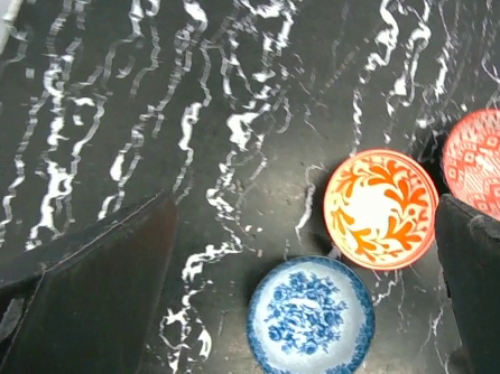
the blue bowl @ (x=311, y=314) sideways distance from gripper - right by 0.3 centimeters
hand lateral shift for the orange bowl @ (x=380, y=196) - right by 7.6 centimeters
